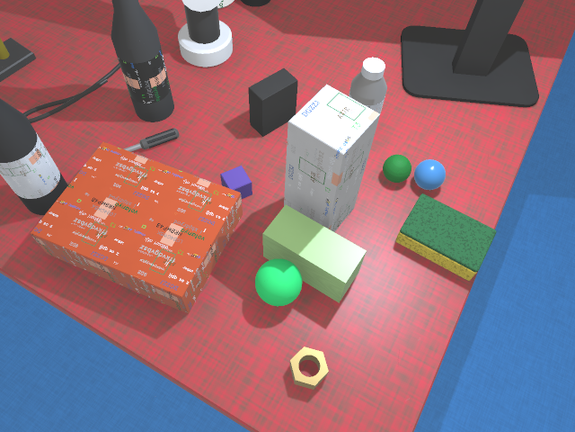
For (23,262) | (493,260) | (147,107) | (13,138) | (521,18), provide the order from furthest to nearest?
(493,260) → (521,18) → (147,107) → (23,262) → (13,138)

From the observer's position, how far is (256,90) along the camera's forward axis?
27.07 inches

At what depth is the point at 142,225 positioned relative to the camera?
1.959 ft

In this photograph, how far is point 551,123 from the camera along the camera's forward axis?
1.719 meters

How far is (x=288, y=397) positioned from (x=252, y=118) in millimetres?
398

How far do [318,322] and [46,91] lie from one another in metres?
0.560

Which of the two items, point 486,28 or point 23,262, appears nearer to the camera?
point 23,262

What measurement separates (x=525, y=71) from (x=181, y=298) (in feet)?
2.200

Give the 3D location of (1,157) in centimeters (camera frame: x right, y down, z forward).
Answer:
(-32.3, -6.5, 55.7)

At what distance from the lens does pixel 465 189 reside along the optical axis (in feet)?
2.324

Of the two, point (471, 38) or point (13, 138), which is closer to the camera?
point (13, 138)

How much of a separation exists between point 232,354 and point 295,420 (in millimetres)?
102

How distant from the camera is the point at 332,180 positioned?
1.761ft

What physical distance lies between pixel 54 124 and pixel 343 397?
0.570 meters

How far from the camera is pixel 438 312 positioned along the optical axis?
61.0cm

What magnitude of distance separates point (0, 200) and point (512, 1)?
2.505 ft

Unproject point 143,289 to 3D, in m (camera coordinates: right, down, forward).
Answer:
(-0.172, 0.087, 0.588)

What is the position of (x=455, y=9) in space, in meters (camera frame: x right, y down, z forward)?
(0.312, -0.384, 0.919)

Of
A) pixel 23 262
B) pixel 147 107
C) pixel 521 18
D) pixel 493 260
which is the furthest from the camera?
pixel 493 260

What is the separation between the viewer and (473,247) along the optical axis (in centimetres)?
62.3

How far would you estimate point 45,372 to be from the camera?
123.1 cm

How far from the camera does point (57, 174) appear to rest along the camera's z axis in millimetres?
638
